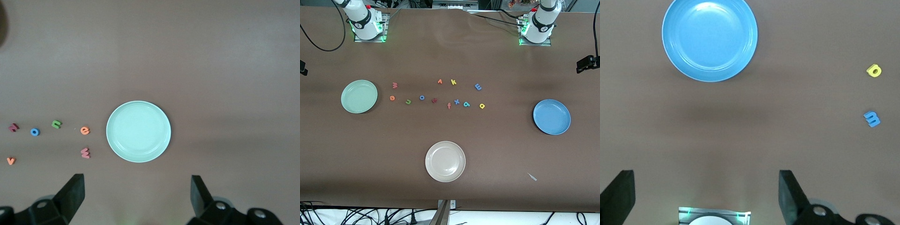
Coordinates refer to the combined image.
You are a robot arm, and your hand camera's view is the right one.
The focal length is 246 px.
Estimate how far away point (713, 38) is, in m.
0.524
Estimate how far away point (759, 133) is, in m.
0.587
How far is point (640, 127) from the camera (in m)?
0.591
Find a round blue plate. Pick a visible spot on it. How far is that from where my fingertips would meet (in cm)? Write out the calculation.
Where the fingertips would meet: pixel (707, 175), depth ≈ 16.4 cm
Round blue plate: pixel (709, 33), depth ≈ 52.1 cm
Ahead = object depth - fingertip depth = 52.1 - 16.4 = 35.7 cm
Right of the fingertips ≈ -1.7 cm
Down from the fingertips ≈ -16.5 cm
Straight-line distance = √(ahead² + right² + down²) = √(35.7² + (-1.7)² + (-16.5)²) = 39.4 cm
